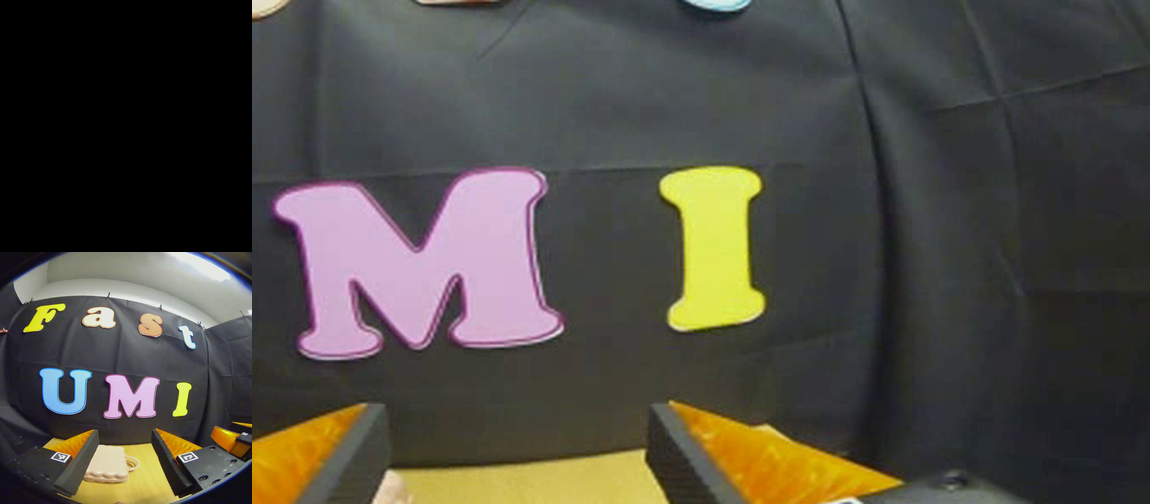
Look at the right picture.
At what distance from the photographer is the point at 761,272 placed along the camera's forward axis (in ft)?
2.824

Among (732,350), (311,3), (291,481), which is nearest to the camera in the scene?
(291,481)

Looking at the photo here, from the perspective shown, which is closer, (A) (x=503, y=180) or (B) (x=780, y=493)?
(B) (x=780, y=493)

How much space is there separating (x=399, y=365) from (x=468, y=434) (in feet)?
0.523

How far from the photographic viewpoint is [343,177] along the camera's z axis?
0.547 meters

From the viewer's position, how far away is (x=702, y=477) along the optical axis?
4.22 inches

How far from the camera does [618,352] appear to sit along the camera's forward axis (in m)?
0.752

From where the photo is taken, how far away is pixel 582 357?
725mm

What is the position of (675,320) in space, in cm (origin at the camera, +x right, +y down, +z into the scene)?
(-3.8, 11.7, 78.9)

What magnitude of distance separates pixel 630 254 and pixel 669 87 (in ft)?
0.979

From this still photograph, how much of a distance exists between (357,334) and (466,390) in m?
0.178

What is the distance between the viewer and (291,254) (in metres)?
0.518

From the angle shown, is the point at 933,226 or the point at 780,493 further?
the point at 933,226

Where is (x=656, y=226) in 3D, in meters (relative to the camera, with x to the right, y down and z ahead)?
(-0.067, -0.042, 0.764)

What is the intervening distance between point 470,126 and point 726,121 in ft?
1.333

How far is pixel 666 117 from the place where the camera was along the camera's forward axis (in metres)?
0.765

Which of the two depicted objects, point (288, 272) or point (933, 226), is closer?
point (288, 272)

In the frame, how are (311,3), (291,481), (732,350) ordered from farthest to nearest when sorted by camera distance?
(732,350), (311,3), (291,481)

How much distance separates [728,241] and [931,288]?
44.9 cm

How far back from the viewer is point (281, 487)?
0.225ft

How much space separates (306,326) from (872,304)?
1001 millimetres

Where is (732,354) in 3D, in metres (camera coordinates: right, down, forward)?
(0.061, 0.193, 0.850)

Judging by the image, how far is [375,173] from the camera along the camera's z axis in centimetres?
56.7
